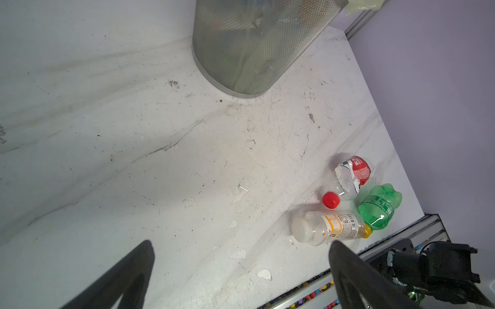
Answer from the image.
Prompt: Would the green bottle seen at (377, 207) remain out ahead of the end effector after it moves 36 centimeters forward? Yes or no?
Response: No.

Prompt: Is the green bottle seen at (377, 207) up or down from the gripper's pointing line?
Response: Down.

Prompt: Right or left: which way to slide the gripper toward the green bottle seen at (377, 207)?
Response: Right.

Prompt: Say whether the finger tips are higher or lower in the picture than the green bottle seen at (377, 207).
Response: Lower.

